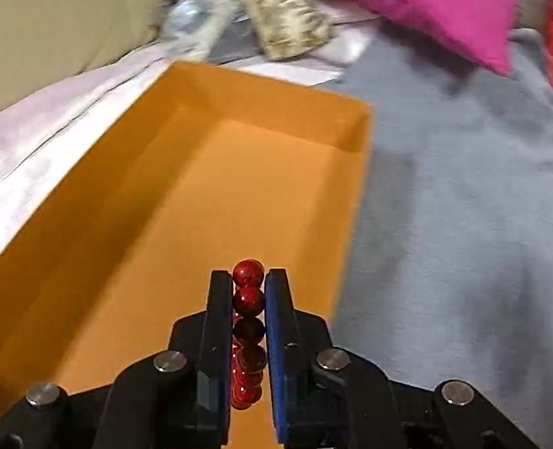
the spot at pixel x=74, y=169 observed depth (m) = 0.263
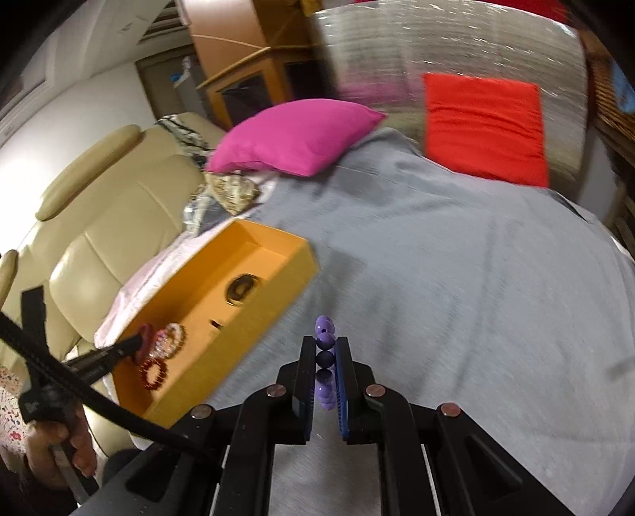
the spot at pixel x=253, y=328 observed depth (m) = 0.301
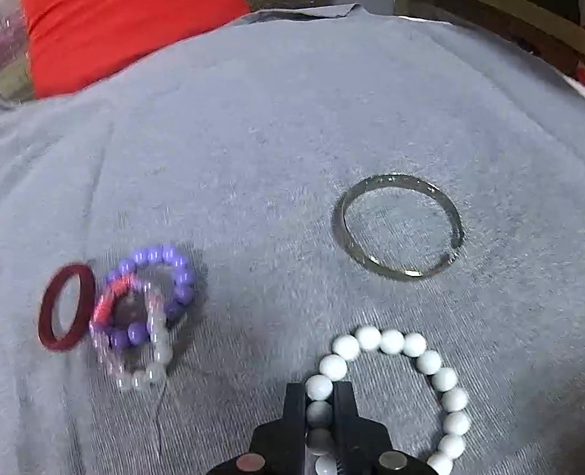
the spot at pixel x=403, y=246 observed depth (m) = 0.160
